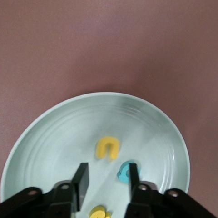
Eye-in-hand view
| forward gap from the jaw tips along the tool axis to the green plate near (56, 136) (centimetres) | 2.7 |
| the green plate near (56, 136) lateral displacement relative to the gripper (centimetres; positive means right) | -5.8 |
